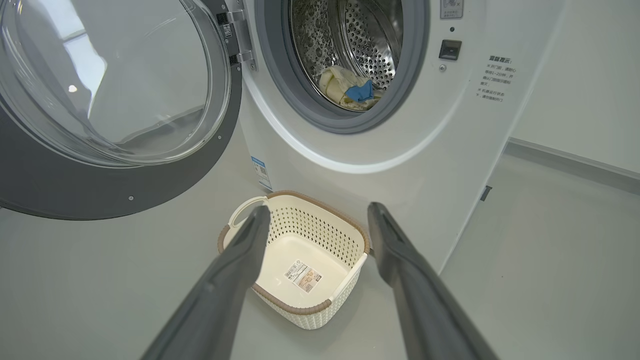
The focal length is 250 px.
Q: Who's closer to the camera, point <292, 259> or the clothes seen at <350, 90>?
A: The clothes seen at <350, 90> is closer.
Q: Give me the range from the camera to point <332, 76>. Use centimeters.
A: That's 53.5 cm.
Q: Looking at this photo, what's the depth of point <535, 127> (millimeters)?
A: Close to 775 mm.
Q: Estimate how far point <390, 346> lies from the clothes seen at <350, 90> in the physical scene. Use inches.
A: Just about 20.0 in.
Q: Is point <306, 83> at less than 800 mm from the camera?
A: Yes
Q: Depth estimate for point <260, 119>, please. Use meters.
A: The depth is 0.598 m.
